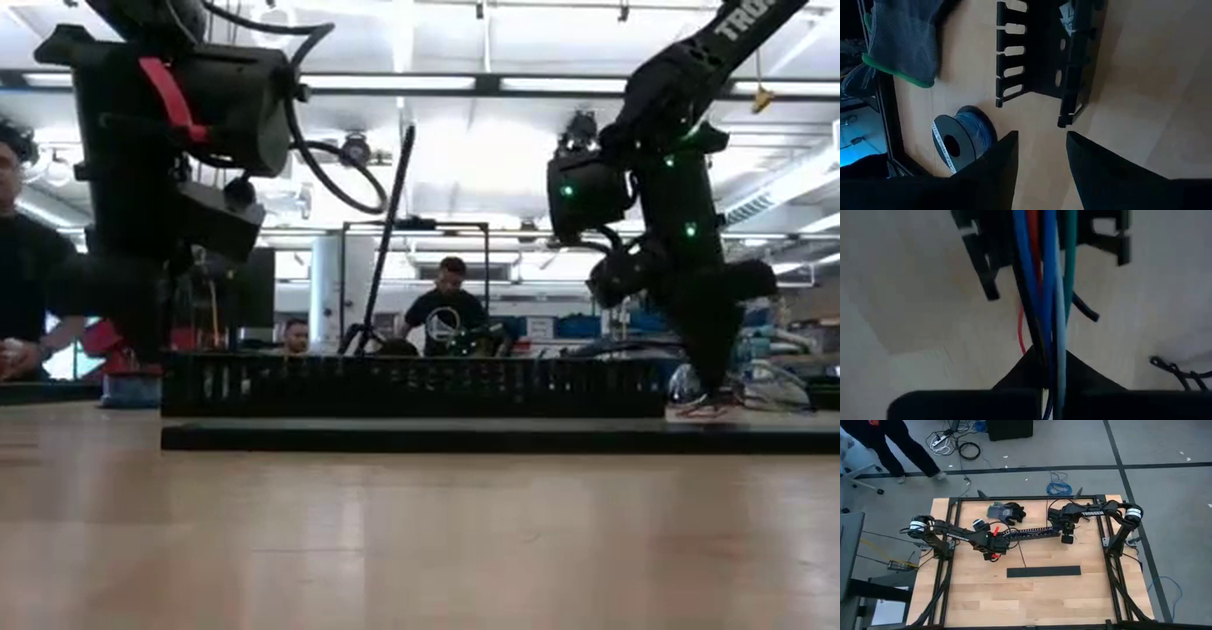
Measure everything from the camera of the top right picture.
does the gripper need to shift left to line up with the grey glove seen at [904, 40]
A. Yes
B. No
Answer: A. Yes
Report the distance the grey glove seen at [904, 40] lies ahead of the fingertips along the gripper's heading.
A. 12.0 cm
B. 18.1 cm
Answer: A. 12.0 cm
